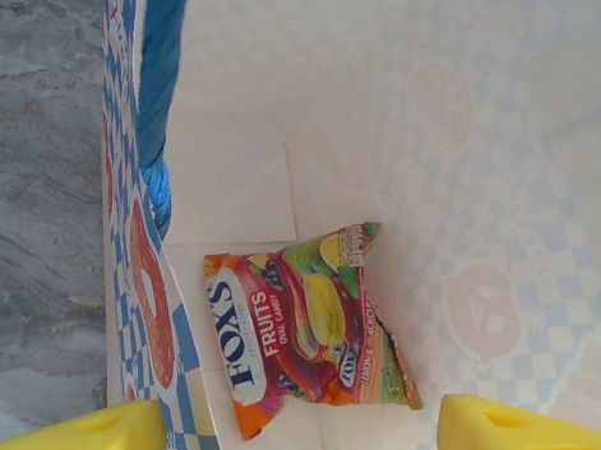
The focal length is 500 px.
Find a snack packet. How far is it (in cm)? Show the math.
Position in the image: (301, 330)
Opposite edges: (292, 245), (325, 401)
Apparent size = √((325 - 292)² + (401 - 245)²) = 159 px
Physical size ≈ 10.6 cm
Distance = focal length × physical size / apparent size = 500 × 10.6 / 159 = 33.3 cm
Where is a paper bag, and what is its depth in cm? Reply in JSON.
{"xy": [431, 84], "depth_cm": 28.0}
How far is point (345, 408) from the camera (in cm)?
37.7
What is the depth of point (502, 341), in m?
0.268
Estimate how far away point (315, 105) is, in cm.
36.4
